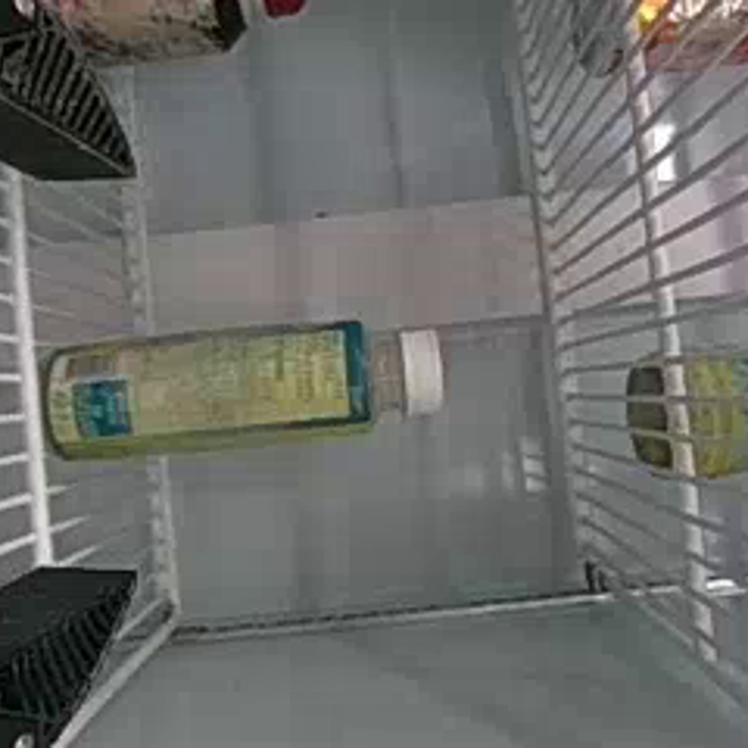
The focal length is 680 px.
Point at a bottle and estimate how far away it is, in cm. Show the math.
Position in the image: (263, 384)
Opposite edges: (46, 406), (440, 369)
Size in the image = sqrt((440 - 46)^2 + (406 - 369)^2) = 396 px
True size ≈ 17.6 cm
Depth = focal length * true size / size in the image = 680 * 17.6 / 396 = 30.2 cm
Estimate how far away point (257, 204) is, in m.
0.488
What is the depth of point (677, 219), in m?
0.468
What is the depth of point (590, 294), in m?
0.468
